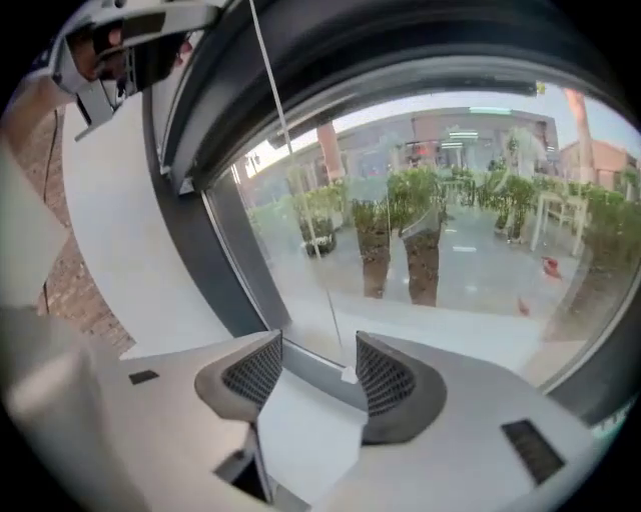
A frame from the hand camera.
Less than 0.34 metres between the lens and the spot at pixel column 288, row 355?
no
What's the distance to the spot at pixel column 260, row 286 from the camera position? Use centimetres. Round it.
The distance between the lens and the spot at pixel column 260, row 286 is 46 centimetres.
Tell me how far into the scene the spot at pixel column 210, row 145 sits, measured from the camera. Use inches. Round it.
The camera sees the spot at pixel column 210, row 145 at a depth of 6 inches.
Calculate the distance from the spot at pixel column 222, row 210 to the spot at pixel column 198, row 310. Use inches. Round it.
Going straight from the spot at pixel column 222, row 210 to the spot at pixel column 198, row 310 covers 12 inches.
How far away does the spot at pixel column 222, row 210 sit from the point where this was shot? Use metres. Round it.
Relative to the camera, the spot at pixel column 222, row 210 sits at a depth of 0.36 metres.
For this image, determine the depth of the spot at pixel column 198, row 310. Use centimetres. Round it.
The spot at pixel column 198, row 310 sits 39 centimetres from the camera.
